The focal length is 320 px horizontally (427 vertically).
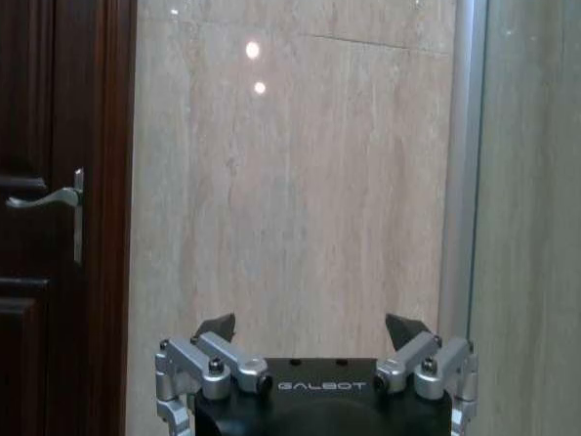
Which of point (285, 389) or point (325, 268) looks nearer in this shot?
point (285, 389)

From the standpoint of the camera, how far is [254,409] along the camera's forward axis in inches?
4.71

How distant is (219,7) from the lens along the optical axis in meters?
0.496

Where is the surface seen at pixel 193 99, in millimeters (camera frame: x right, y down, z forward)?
(-150, -140, 499)

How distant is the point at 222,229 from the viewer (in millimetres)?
507

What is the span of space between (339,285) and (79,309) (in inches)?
19.09

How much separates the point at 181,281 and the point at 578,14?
2.366 ft

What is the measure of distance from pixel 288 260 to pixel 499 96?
1.249 ft

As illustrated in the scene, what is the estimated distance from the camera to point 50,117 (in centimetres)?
58.2

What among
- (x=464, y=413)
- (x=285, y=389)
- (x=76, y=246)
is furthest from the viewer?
(x=76, y=246)

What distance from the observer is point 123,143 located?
0.477m

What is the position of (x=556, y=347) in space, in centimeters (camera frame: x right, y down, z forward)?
(45.9, 16.7, 53.2)

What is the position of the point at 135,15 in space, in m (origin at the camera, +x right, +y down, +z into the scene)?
(-0.233, -0.229, 0.478)

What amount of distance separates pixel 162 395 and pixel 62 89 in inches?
23.80

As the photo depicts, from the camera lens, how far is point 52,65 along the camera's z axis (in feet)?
1.899

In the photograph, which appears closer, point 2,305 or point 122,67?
point 122,67

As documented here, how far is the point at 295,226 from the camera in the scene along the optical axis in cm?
51.3

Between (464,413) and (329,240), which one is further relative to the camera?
(329,240)

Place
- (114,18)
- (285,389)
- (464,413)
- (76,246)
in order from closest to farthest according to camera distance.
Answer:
(285,389) < (464,413) < (114,18) < (76,246)

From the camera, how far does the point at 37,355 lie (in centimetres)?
59.9

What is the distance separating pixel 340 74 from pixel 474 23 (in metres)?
0.217

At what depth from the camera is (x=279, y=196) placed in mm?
510

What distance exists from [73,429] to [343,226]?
588 millimetres
